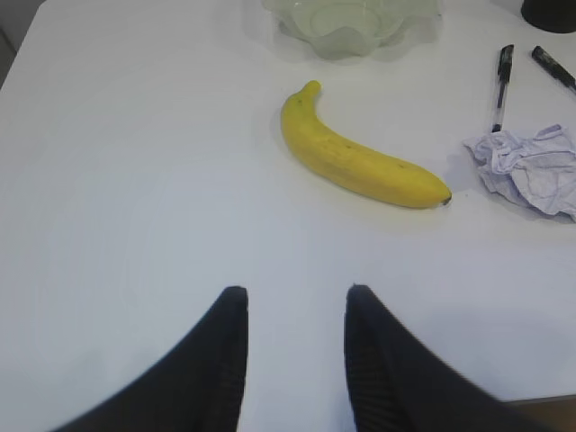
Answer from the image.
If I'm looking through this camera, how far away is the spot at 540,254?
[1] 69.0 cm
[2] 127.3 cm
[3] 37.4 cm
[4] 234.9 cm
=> 3
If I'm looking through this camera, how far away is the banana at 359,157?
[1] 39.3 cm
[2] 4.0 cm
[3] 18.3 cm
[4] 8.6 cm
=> 1
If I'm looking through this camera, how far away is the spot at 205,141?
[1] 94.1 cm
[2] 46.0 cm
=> 2
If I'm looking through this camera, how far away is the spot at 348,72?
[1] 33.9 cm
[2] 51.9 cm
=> 2
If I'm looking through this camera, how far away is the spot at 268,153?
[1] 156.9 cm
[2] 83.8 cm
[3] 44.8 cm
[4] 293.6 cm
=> 3
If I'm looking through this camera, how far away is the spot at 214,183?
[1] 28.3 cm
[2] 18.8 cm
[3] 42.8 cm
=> 3
